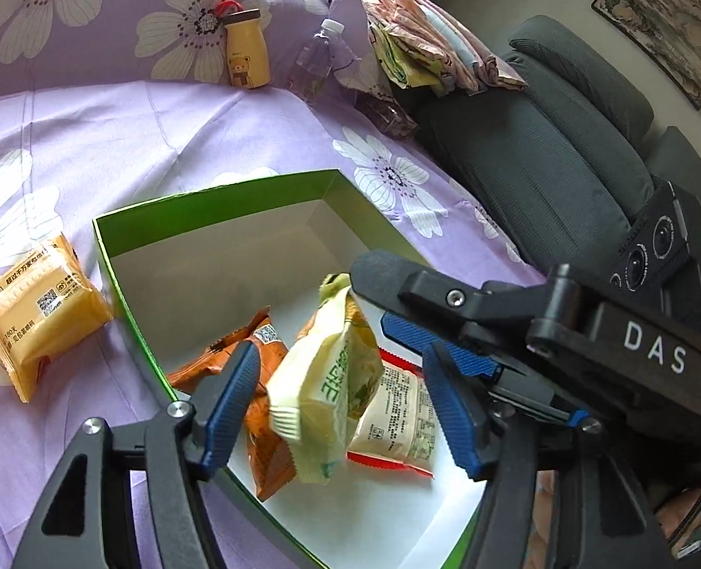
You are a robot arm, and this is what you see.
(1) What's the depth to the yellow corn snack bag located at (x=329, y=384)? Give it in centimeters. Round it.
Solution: 10cm
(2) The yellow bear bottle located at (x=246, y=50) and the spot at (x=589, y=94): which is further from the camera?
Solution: the spot at (x=589, y=94)
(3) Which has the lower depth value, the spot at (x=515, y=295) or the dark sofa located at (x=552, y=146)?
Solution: the spot at (x=515, y=295)
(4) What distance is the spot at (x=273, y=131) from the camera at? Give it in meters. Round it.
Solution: 0.37m
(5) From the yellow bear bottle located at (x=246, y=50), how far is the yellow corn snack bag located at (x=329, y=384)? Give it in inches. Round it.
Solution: 20in
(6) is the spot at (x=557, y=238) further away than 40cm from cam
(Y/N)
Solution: Y
